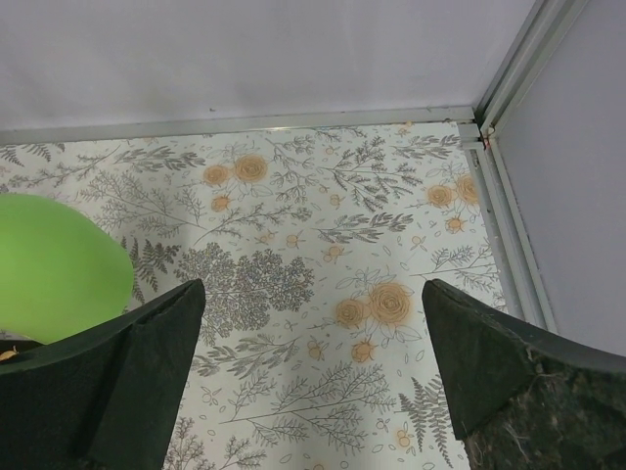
Of the spot at 559,288 and the spot at 594,363, the more distant from the viewpoint is the spot at 559,288.
The floral table cover located at 323,225 has a depth from the camera of forty-two centimetres.
The estimated distance from the spot at 594,363 to the spot at 559,288 is forty centimetres.
The range from the camera to the spot at 353,399 is thirty-five centimetres.
From where the picture was taken, the spot at 420,236 is about forty-two centimetres away.
